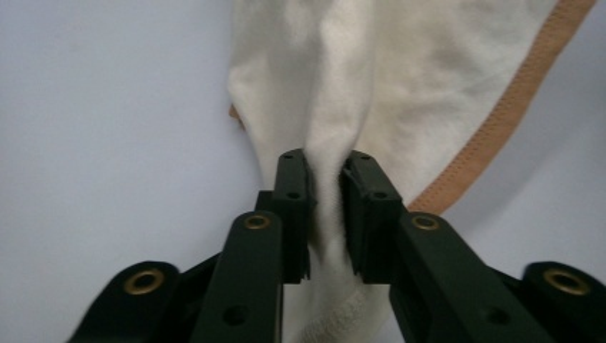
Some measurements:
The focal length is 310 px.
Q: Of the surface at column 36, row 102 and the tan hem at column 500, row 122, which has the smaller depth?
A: the tan hem at column 500, row 122
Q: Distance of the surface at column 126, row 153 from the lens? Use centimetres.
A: 17.1 centimetres
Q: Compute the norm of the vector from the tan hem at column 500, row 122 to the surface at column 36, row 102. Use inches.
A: 9.9 inches
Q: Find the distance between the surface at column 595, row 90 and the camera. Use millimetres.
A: 206 millimetres
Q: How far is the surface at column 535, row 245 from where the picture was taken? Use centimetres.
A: 15.0 centimetres
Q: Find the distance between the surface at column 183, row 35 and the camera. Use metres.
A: 0.224 metres
